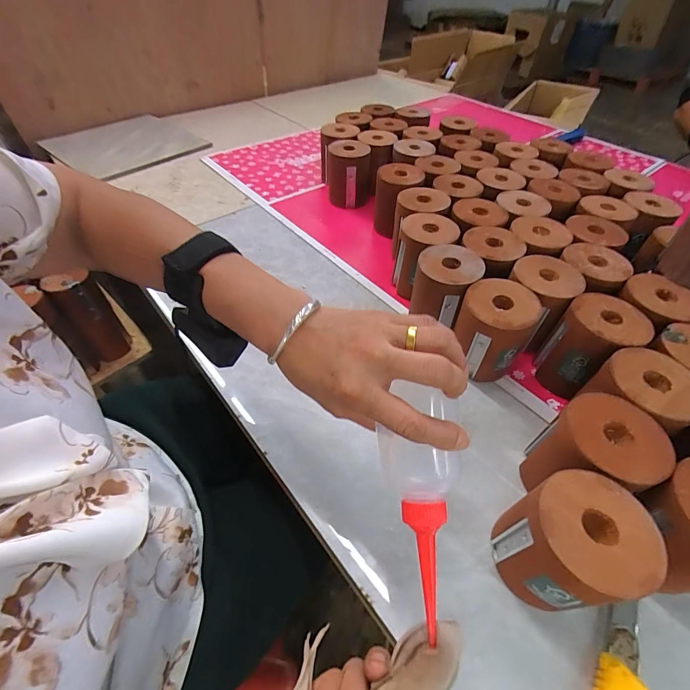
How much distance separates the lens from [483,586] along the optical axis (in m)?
0.301

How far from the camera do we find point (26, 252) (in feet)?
0.766

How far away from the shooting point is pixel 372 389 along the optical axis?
0.213 metres

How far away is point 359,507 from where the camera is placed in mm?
337

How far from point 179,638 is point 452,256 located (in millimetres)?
481

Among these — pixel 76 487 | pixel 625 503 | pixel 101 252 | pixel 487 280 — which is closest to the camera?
pixel 76 487

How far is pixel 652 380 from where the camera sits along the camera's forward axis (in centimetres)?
32.4

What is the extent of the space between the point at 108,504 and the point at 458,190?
586mm

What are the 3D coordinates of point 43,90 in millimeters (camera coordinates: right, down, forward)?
(-722, -610, 843)

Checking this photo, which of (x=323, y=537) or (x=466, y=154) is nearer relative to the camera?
(x=323, y=537)

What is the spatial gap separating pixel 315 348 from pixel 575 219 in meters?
0.489

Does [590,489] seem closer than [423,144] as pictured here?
Yes

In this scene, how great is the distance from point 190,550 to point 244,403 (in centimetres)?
15.1

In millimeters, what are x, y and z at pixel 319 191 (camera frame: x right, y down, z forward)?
(-56, -329, 755)

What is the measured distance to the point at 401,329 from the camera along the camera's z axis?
0.736 ft

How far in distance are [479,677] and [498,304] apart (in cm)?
32.4

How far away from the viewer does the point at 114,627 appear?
0.642 ft

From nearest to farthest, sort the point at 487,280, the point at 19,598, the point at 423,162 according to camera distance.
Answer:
1. the point at 19,598
2. the point at 487,280
3. the point at 423,162

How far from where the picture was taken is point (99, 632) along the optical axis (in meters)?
0.183

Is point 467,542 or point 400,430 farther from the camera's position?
point 467,542

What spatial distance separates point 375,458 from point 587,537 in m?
0.186

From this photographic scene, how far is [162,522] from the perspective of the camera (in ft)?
1.017

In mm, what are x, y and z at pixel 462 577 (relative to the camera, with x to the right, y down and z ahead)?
(102, 202, 305)
